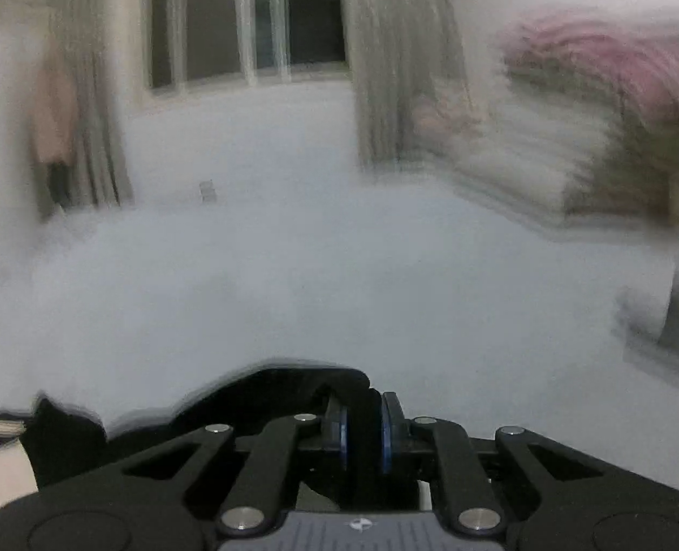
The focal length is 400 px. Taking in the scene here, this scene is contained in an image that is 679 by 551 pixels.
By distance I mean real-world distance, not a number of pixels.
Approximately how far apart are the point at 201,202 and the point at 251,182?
1303mm

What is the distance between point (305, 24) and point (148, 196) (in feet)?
4.918

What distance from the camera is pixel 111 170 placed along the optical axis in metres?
2.068

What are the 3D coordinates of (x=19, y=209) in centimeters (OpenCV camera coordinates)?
(-183.5, -41.8, 173.5)

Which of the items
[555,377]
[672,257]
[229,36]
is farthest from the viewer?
[229,36]

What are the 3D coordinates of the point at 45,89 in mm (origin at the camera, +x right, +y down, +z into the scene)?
(-1613, -1051, 1583)

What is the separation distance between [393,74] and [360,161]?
1.971 ft

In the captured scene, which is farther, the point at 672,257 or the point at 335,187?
the point at 335,187

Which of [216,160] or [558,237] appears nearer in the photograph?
[558,237]

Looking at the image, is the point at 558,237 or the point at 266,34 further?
the point at 266,34

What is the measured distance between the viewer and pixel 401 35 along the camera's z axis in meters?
2.144

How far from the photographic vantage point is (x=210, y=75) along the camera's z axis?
89.06 inches

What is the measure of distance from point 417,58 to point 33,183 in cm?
250.0

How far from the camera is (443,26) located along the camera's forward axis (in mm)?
2206

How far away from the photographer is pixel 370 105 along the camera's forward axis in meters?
2.251

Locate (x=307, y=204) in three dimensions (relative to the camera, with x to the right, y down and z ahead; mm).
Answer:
(-80, -175, 981)

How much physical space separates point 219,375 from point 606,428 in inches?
13.03

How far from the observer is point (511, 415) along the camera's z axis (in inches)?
10.46

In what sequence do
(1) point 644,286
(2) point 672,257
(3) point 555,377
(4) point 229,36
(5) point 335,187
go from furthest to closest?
1. (4) point 229,36
2. (5) point 335,187
3. (2) point 672,257
4. (1) point 644,286
5. (3) point 555,377

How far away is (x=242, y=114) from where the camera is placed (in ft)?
7.443

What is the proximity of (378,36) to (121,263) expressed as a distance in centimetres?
209.4

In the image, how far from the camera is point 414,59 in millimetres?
2227

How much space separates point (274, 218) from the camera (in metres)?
0.881
